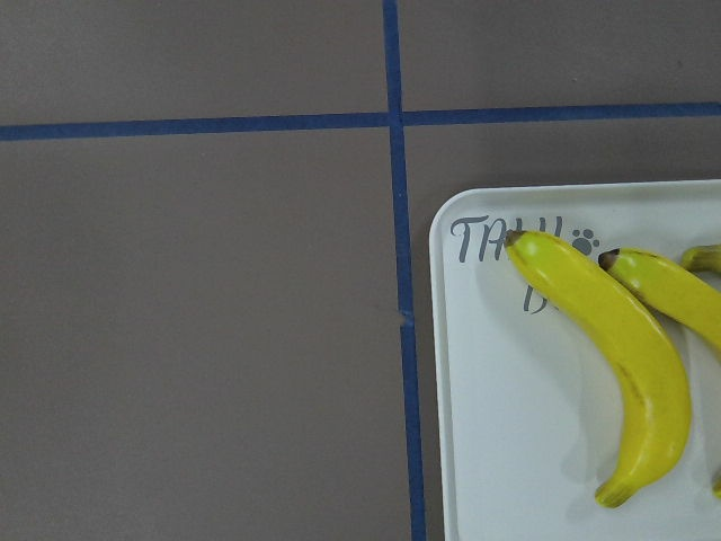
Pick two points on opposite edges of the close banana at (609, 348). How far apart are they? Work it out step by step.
Real size ≈ 16.4 cm
Edge pixels: (573, 247), (656, 480)
Size in the image = √((656 - 573)² + (480 - 247)²) = 247 px
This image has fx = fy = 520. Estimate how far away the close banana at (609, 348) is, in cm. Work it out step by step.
Distance = focal length × real size / size in the image = 520 × 16.4 / 247 = 34.5 cm
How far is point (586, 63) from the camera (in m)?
0.366
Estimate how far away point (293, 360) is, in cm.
35.3
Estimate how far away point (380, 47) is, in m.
0.358
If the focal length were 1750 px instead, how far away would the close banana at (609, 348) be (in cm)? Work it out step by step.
Distance = focal length × real size / size in the image = 1750 × 16.4 / 247 = 116.2 cm
